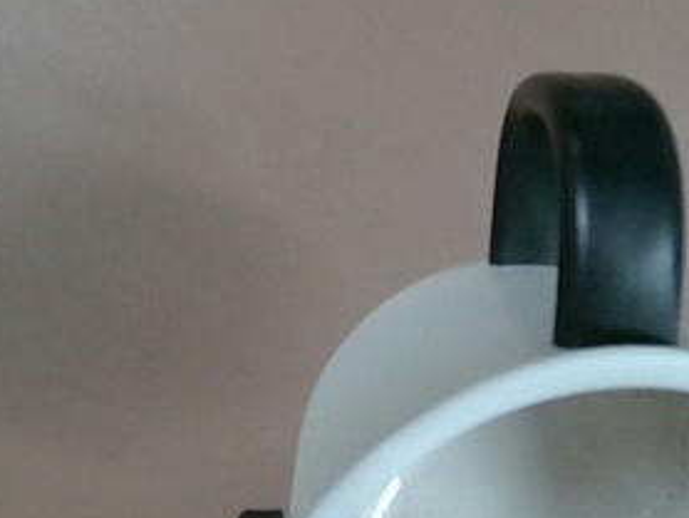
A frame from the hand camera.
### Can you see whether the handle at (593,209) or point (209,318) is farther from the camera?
point (209,318)

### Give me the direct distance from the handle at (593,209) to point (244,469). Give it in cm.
29.0

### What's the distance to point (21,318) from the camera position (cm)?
38.0

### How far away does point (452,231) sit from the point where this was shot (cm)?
38.3

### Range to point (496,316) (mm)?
144

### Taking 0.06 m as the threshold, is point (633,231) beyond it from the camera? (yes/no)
yes

